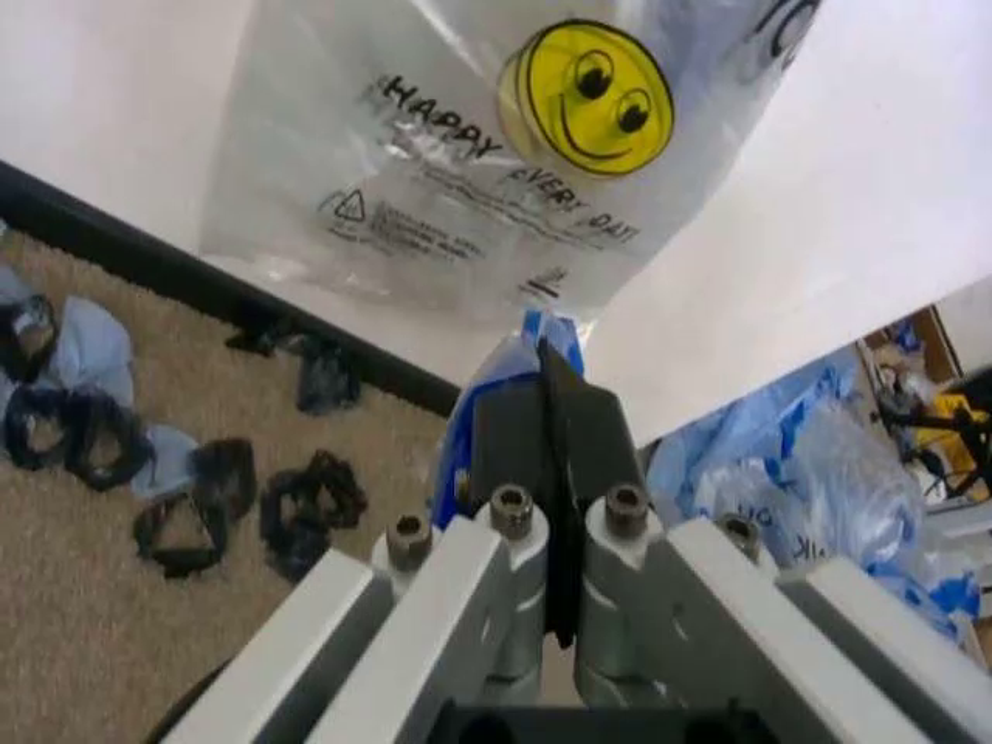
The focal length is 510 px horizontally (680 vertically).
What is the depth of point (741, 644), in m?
0.06
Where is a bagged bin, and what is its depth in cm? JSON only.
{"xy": [470, 158], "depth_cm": 28.9}
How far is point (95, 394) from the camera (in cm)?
38.3
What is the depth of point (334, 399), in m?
0.53
